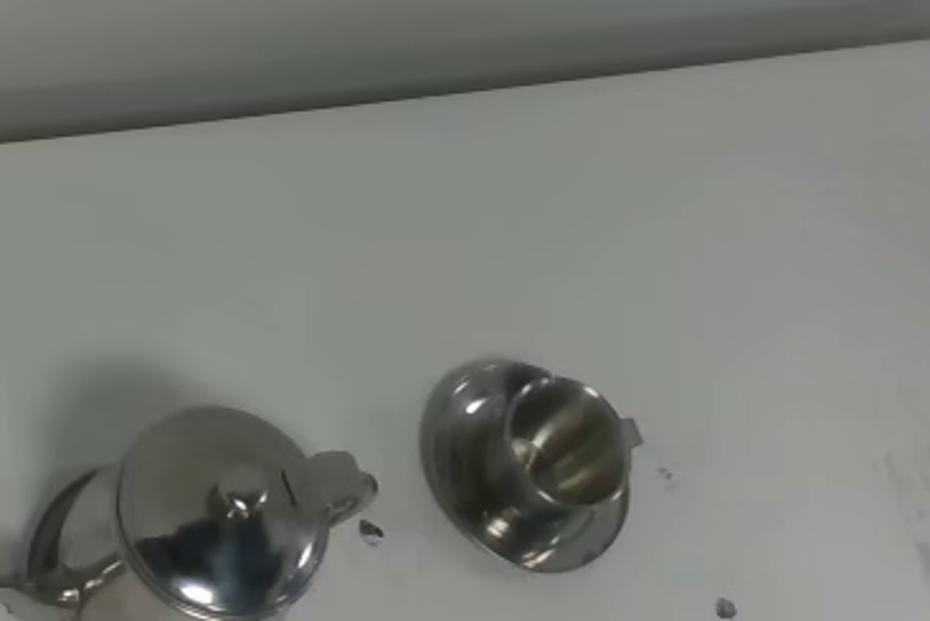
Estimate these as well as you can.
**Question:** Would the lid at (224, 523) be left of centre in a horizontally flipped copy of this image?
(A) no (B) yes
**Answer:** A

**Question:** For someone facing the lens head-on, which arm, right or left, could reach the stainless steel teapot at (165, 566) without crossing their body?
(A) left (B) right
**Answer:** B

